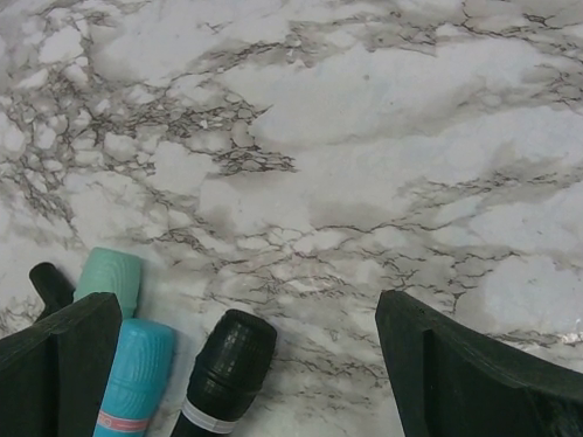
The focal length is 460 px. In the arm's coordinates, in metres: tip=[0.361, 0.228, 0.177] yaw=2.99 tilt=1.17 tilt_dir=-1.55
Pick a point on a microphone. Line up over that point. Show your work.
Microphone: pixel (233, 362)
Spot straight below the gripper: (349, 334)
Gap right in the picture ≈ -0.062 m
Gap up in the picture ≈ -0.016 m
Picture right, in the arm's axes = (cos(yaw), sin(yaw)) = (cos(2.99), sin(2.99)) = (-0.989, 0.151)
Picture up, in the arm's axes = (-sin(yaw), cos(yaw)) = (-0.151, -0.989)
Move = gap right × picture right + gap up × picture up = -0.062 × (-0.989, 0.151) + (-0.016) × (-0.151, -0.989) = (0.064, 0.006) m
Goal = tip + move = (0.361, 0.228) + (0.064, 0.006) = (0.425, 0.234) m
Distance to move = √(0.064² + 0.006²) = 0.064 m
Lined up already (within 0.02 m)? 0.064 ≥ 0.02, so no
